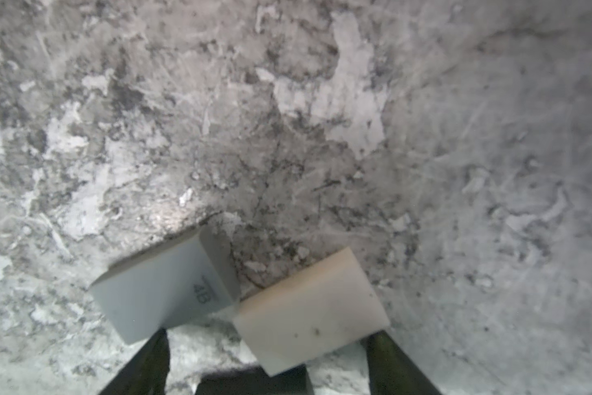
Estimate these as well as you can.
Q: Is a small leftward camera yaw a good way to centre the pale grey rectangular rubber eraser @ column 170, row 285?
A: yes
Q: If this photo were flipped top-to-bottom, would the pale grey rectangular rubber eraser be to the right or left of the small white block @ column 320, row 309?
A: left
